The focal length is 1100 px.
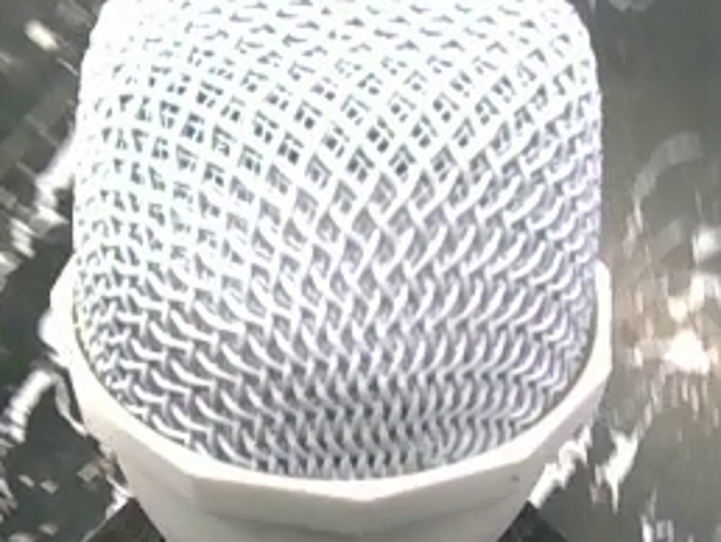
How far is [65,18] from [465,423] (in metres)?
0.33

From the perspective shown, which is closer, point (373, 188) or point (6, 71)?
point (373, 188)

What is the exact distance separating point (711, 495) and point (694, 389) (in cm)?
3.3

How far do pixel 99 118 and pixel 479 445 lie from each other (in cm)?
4.1

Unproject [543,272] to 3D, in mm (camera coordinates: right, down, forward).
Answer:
(15, 0, 90)

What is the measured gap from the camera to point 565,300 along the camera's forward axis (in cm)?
9.3

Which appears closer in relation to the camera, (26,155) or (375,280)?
(375,280)

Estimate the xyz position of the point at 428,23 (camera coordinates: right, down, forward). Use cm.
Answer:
(0.5, -1.9, 8.7)

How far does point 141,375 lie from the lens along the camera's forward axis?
0.09 m

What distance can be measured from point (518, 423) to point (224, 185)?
32mm

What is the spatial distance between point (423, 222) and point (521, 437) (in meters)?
0.02

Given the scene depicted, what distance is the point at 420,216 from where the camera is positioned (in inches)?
3.32

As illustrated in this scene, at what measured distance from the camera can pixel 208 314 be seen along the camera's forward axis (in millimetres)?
86

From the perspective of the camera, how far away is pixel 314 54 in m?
0.09

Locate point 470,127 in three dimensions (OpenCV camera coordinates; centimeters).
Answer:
(0.8, -1.1, 8.5)

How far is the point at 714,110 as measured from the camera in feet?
1.13

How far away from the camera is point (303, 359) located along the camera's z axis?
0.09 meters

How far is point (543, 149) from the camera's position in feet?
0.29

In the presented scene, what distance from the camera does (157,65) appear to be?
8.6 centimetres

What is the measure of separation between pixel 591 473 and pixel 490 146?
273mm

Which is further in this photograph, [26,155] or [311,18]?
[26,155]
